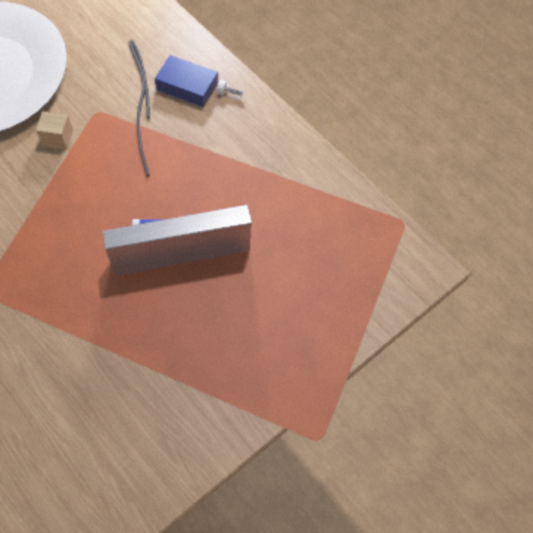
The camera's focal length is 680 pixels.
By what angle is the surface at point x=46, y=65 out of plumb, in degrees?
72
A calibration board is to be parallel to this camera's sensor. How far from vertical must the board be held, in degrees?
64
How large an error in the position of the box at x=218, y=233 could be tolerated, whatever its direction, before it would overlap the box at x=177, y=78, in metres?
0.215
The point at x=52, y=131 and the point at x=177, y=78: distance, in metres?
0.194
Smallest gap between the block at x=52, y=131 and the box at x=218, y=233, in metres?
0.189
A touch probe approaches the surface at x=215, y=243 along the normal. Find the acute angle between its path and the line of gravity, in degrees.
90
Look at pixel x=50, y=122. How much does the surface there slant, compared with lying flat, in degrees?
0
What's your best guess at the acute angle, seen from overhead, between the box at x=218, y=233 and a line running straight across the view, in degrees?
13
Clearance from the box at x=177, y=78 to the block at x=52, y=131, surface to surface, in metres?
0.135
